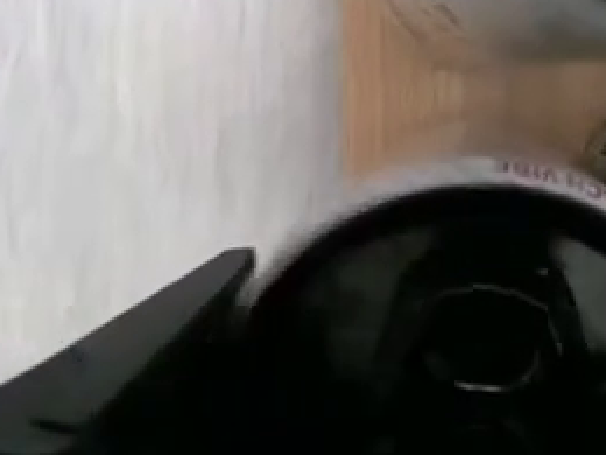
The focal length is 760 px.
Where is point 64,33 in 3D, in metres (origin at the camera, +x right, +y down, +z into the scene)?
(-0.080, -0.067, 0.265)

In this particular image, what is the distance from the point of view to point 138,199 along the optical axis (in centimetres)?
27.5

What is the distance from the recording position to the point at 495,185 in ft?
0.235

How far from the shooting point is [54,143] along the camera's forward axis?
272 mm

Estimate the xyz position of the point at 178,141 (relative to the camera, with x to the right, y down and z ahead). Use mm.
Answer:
(-42, -31, 270)

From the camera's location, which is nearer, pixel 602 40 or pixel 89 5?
pixel 602 40

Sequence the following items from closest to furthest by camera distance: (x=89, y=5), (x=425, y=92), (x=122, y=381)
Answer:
1. (x=122, y=381)
2. (x=425, y=92)
3. (x=89, y=5)

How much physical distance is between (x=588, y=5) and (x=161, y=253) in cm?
22.2

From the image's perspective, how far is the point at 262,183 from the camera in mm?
272

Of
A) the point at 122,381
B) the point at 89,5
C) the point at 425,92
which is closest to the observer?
the point at 122,381

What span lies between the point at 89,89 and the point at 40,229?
5.2 centimetres

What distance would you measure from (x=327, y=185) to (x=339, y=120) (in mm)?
24

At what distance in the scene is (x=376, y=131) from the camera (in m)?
0.221

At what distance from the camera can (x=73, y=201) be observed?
0.275 m

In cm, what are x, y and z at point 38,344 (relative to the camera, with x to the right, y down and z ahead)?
(-9.2, 4.0, 28.5)

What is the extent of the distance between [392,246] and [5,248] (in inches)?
9.18

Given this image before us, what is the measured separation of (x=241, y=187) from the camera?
27.3cm

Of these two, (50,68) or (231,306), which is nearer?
(231,306)

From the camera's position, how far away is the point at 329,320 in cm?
7.7

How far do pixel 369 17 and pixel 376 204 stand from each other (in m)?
0.153

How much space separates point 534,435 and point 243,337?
0.031m

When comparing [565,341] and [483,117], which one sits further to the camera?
[483,117]

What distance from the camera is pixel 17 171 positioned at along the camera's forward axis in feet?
0.899
